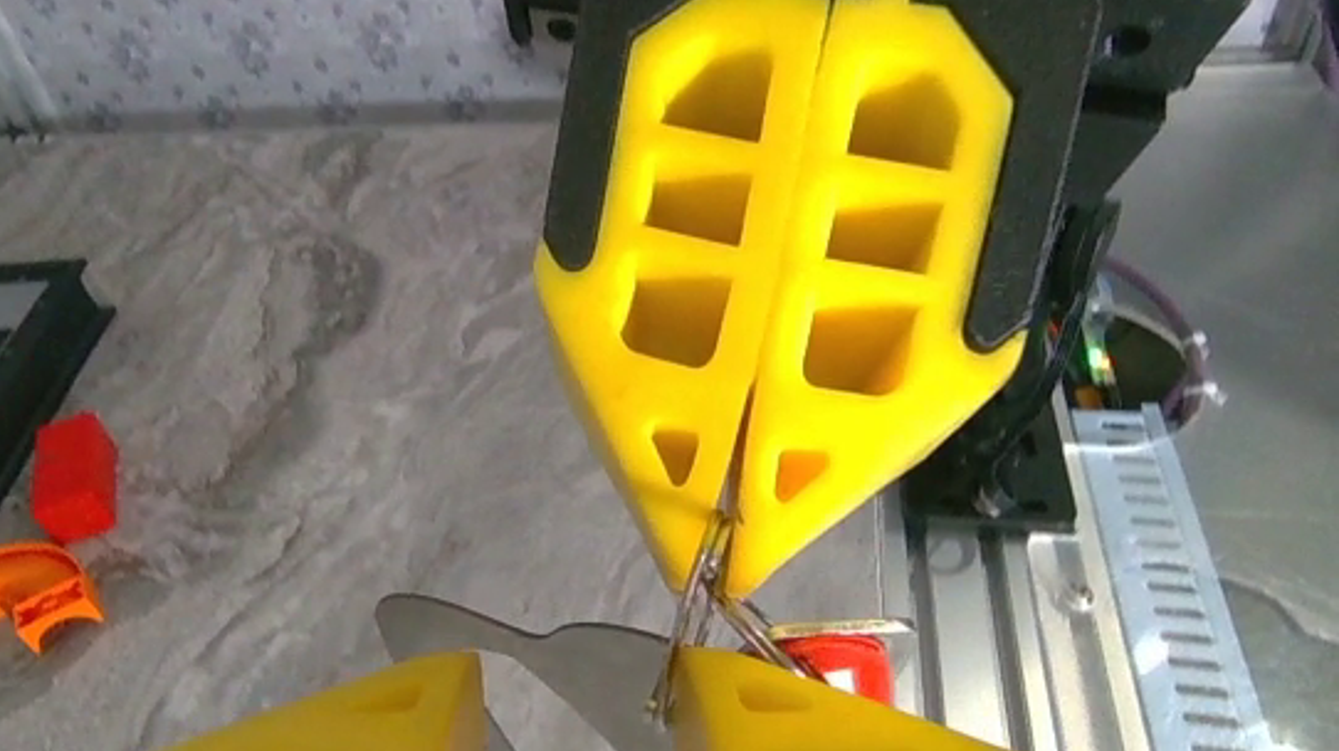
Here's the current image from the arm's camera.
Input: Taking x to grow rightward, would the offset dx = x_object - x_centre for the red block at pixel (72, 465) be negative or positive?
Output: Negative
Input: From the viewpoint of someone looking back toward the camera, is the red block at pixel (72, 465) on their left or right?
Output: Right
